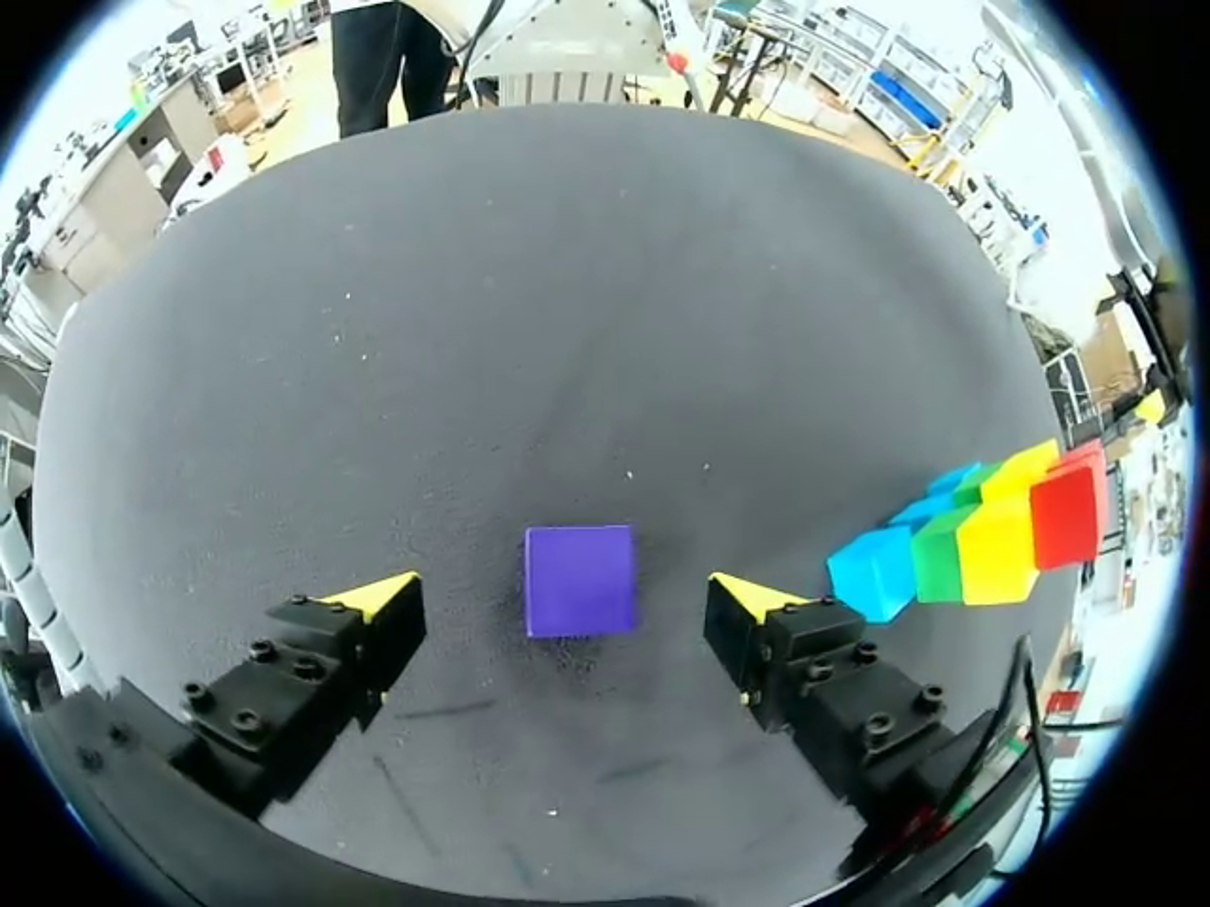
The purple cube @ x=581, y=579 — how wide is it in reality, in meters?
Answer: Looks like 0.029 m.
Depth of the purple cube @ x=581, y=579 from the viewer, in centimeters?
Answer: 9.9 cm or so.
